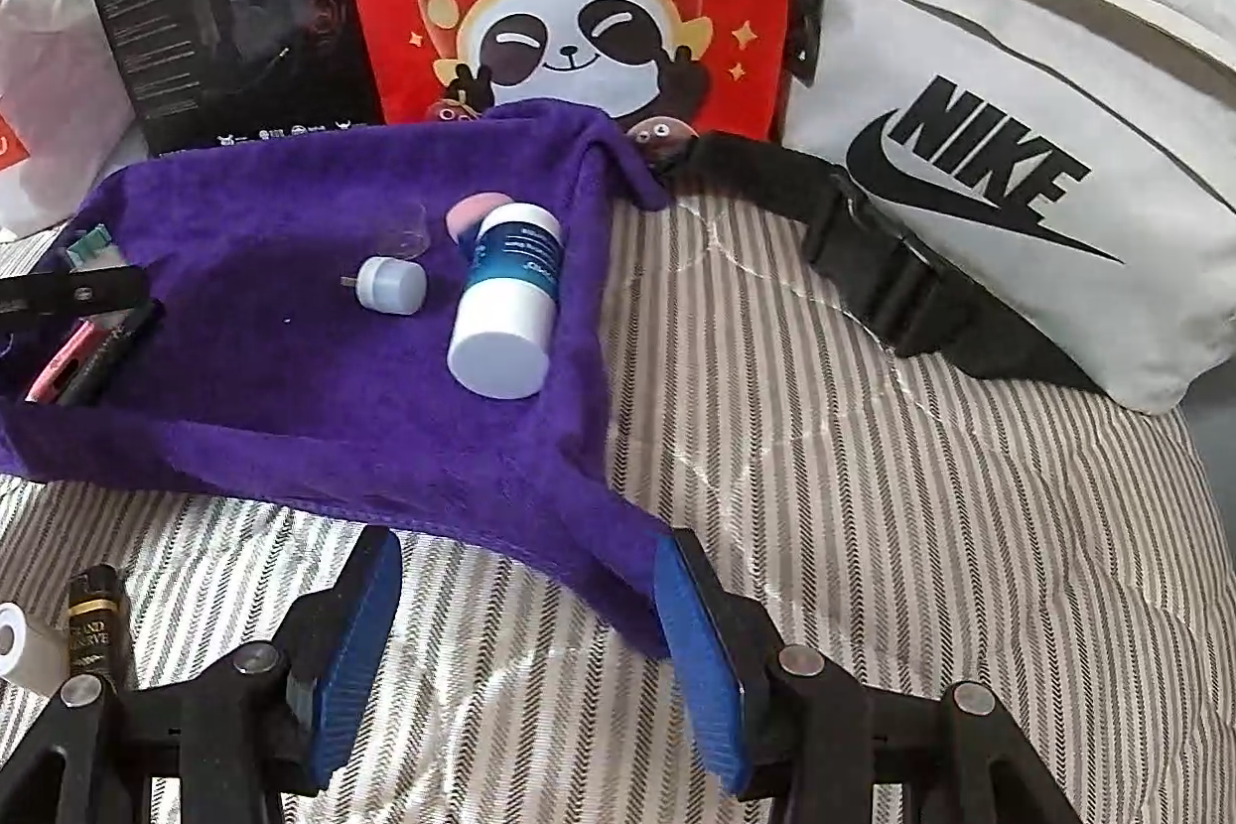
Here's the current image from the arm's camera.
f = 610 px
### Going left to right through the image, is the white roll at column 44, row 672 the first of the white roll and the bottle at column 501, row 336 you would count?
yes

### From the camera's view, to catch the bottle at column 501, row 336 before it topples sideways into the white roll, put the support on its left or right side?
left

